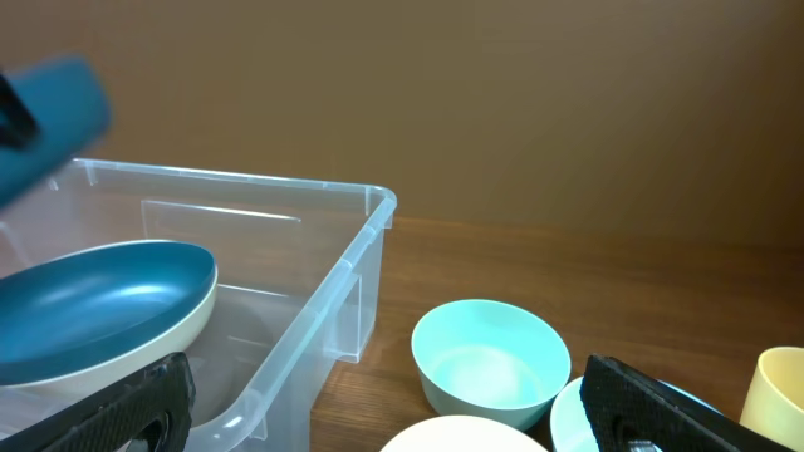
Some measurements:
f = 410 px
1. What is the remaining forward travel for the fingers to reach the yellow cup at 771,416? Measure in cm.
About 9.7 cm.
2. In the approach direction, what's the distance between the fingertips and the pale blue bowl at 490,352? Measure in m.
0.213 m.
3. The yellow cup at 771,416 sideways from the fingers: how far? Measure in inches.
Best guess: 8.5 in right.
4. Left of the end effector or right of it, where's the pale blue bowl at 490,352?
It's right for the pale blue bowl at 490,352.
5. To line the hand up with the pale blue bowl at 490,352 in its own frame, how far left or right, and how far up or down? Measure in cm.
Move 8.1 cm right and 18.4 cm down.
